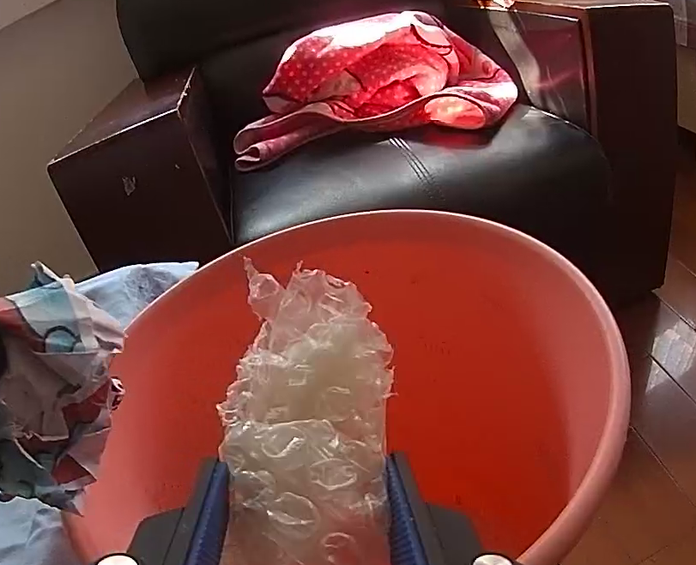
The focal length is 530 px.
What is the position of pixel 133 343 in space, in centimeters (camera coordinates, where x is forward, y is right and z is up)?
(24.3, -10.5, -2.9)

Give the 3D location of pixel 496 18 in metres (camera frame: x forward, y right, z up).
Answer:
(0.845, 0.273, 0.479)

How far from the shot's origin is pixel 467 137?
0.775 m

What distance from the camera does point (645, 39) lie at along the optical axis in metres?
0.627

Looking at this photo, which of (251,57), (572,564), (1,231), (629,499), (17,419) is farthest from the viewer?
(1,231)

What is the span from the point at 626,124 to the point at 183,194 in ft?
2.085

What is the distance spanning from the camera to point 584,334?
0.189 meters

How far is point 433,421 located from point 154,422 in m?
0.163

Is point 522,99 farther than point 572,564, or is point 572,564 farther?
point 522,99

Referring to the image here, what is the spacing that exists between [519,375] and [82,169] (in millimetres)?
547

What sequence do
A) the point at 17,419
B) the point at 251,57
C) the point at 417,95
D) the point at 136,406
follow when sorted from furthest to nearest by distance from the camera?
the point at 251,57 > the point at 417,95 > the point at 136,406 > the point at 17,419

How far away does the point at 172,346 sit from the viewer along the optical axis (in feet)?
0.847

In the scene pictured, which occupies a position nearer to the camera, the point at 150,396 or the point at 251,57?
the point at 150,396

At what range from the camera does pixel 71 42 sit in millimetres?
1052

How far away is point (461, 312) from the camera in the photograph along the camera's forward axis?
0.270 m

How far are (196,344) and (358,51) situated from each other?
0.711 meters

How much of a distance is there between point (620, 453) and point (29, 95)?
4.518 ft

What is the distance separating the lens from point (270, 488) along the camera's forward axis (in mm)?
106

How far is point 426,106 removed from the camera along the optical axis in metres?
0.806

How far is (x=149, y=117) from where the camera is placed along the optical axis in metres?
0.581

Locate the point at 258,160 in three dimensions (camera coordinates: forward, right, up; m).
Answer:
(0.828, -0.140, 0.197)

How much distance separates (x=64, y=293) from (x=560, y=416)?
0.209 m

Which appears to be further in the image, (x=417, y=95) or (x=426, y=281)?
(x=417, y=95)
